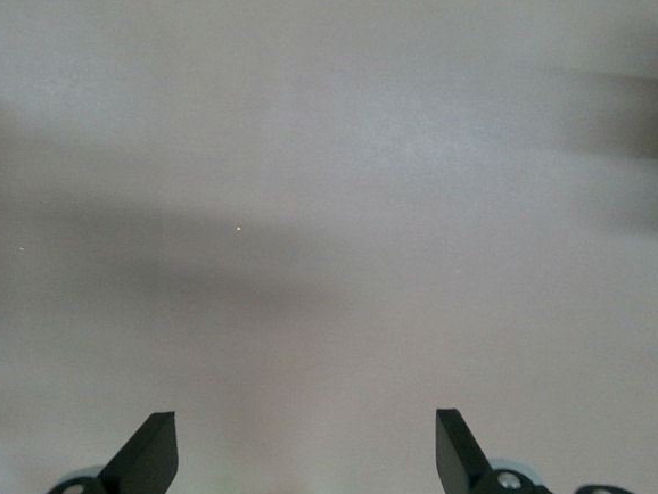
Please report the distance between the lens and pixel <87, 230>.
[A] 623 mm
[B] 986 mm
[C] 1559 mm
[A]
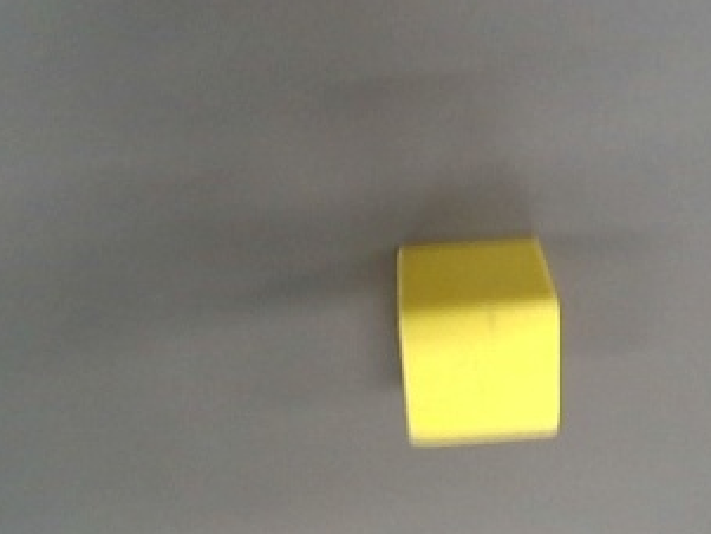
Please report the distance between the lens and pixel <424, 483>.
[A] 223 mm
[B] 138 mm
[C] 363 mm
[C]
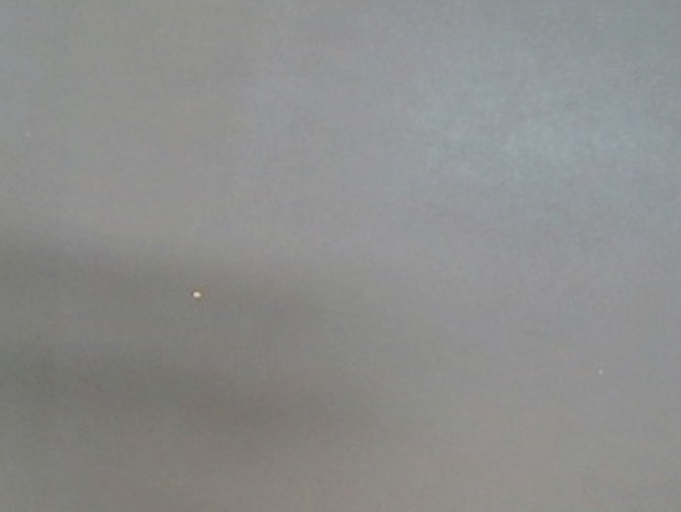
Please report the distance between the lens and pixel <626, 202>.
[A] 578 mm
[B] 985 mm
[A]
